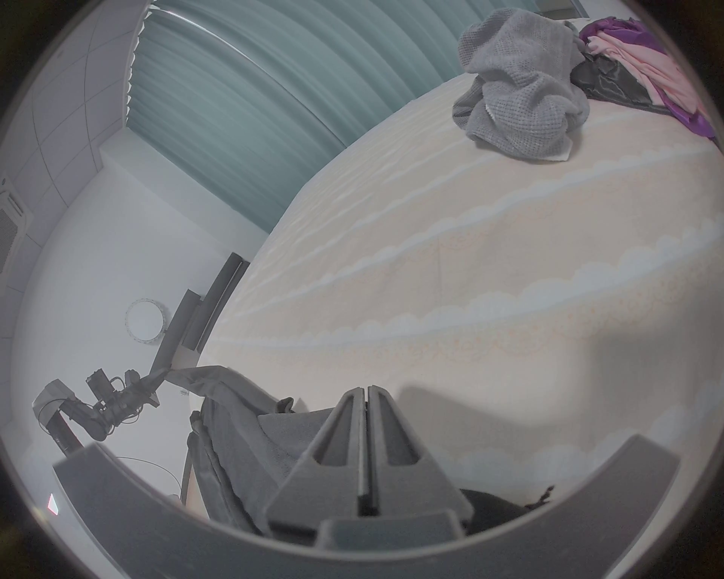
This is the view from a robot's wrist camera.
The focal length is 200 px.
[request] In three-dimensional space, how far apart are the spot at pixel column 315, row 342 and the spot at pixel column 216, row 300, in inches? No need to be exact. Reply in plain English.
[reply] The distance separating the spot at pixel column 315, row 342 and the spot at pixel column 216, row 300 is roughly 90 inches.
[request] Is the spot at pixel column 490, row 261 at less than 10 inches from the camera?
[reply] Yes
[request] Need depth of the spot at pixel column 216, row 300 from the camera. Give it in inches. No need to be exact. Reply in plain English.
[reply] The camera sees the spot at pixel column 216, row 300 at a depth of 73 inches.
